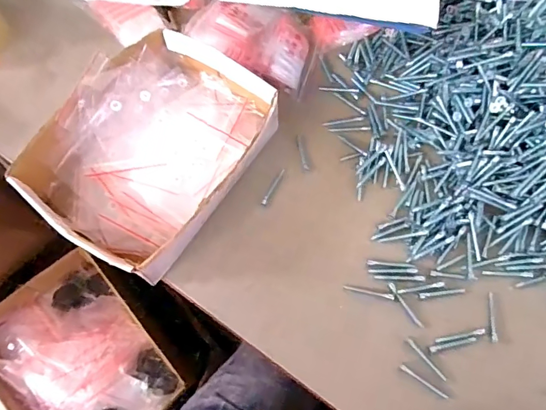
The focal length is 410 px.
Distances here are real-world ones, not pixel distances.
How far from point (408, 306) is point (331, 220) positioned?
116 mm

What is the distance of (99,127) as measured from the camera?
433 mm

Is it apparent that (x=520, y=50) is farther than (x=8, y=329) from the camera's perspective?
No

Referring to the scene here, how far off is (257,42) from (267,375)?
0.426m

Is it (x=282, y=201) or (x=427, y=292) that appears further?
(x=282, y=201)

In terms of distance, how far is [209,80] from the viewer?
0.470 metres

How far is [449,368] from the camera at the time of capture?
0.375 meters

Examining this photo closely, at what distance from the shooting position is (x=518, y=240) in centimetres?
41.9

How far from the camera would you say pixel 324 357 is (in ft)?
1.307

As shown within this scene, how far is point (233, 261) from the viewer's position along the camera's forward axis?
1.400 ft

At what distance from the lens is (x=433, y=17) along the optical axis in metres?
0.398

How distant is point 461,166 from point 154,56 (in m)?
0.353

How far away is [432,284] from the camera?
15.84 inches

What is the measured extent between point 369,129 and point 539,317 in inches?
10.15

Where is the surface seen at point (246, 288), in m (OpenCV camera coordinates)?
(-0.028, 0.086, 0.424)

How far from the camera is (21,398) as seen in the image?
0.690 m

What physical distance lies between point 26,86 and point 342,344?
0.509m

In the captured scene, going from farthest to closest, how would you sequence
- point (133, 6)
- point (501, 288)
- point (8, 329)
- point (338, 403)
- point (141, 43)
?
point (8, 329) → point (133, 6) → point (141, 43) → point (501, 288) → point (338, 403)

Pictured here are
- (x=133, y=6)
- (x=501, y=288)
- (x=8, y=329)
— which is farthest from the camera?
(x=8, y=329)

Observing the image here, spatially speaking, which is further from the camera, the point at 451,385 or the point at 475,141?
the point at 475,141

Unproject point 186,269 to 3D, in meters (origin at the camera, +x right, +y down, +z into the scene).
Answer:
(-0.086, 0.065, 0.410)

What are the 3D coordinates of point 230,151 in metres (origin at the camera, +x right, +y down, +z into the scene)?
(-0.044, -0.056, 0.435)

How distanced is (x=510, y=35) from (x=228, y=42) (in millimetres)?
310
